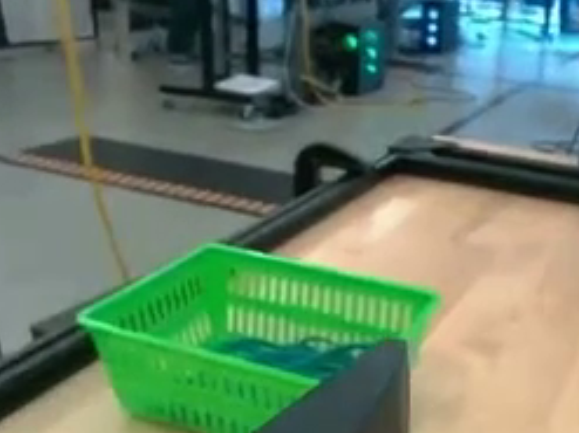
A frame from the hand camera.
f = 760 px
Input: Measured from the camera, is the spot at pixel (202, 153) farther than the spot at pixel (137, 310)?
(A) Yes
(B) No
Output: A
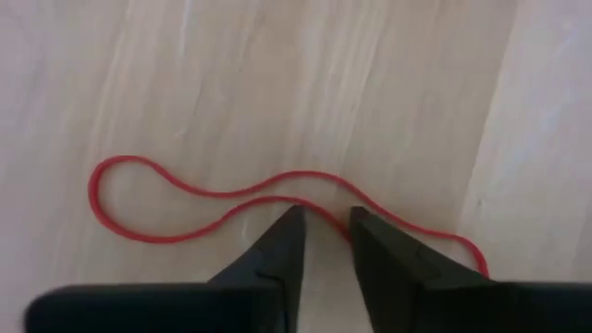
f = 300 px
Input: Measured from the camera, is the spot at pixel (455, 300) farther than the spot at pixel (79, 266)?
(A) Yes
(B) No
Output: B
